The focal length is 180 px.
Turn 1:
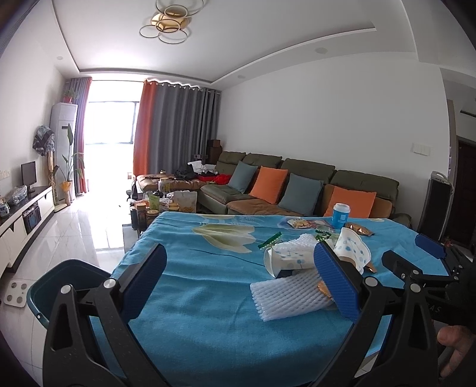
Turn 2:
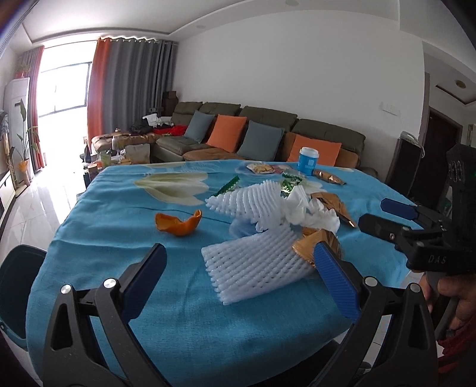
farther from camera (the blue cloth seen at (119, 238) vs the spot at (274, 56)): The spot at (274, 56)
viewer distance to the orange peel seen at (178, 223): 0.23 meters
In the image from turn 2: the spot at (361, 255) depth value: 0.22 meters
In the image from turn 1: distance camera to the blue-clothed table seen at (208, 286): 0.25 meters
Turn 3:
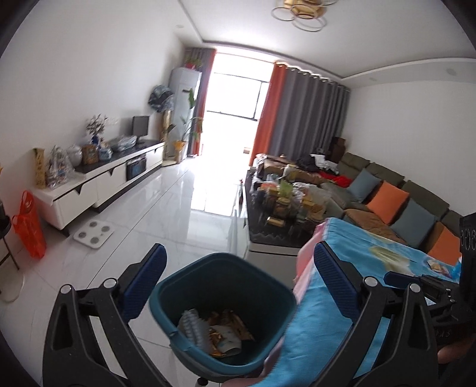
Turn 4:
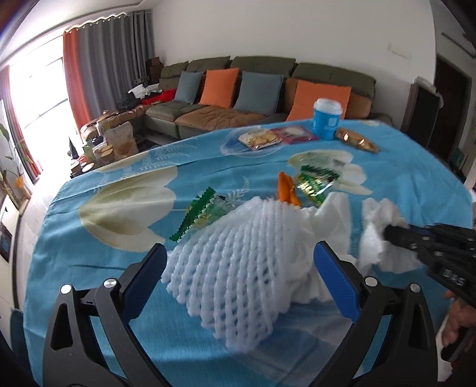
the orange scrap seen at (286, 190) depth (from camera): 0.20 meters
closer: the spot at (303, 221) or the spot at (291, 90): The spot at (303, 221)
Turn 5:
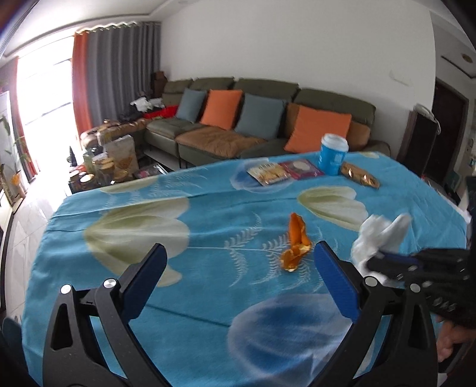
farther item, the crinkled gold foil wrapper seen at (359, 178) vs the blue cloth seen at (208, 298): The crinkled gold foil wrapper
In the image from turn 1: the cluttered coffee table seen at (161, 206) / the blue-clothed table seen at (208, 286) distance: 1.08 meters
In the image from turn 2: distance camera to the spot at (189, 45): 2.73 meters
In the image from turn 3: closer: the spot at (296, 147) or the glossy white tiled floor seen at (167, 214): The glossy white tiled floor seen at (167, 214)
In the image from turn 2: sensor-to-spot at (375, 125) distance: 1.33 meters
